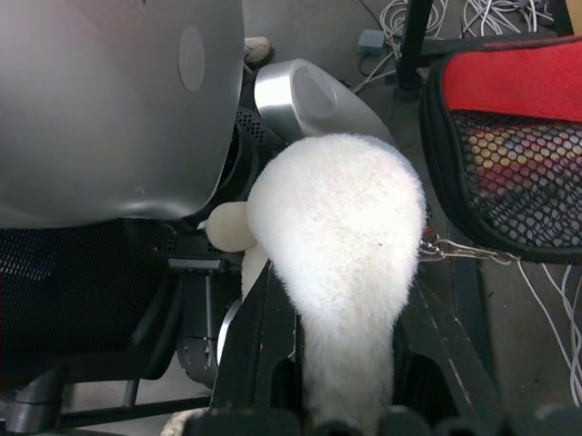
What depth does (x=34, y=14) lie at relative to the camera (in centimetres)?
8.0

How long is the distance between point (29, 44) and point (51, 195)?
0.134ft

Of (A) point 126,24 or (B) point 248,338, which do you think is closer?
(B) point 248,338

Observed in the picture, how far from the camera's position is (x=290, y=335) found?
0.062m

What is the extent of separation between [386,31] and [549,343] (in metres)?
0.791

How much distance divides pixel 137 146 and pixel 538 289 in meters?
0.794

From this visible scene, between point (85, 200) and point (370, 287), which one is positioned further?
point (85, 200)

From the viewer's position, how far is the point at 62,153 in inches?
3.56

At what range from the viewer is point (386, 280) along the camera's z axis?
0.066m

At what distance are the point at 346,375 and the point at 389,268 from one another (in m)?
0.021

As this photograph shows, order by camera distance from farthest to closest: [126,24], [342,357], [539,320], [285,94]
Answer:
[539,320], [285,94], [126,24], [342,357]

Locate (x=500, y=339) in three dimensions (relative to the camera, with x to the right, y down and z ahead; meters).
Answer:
(0.398, 0.227, 0.658)

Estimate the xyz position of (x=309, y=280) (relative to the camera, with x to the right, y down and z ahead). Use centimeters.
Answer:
(0.4, 1.1, 6.5)

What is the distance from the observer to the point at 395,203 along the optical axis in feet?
0.225

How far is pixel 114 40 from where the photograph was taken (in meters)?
0.092

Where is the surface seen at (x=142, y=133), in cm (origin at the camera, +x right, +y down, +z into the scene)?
(-4.4, -2.5, 10.8)

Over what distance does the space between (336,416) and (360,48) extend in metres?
0.987

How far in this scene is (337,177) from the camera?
0.070m

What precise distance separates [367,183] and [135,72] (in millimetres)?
74

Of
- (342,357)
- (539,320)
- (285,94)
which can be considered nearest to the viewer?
(342,357)

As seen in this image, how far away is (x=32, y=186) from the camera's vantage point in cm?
9.6

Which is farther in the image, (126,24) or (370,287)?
(126,24)

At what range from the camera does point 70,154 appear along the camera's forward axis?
0.092m
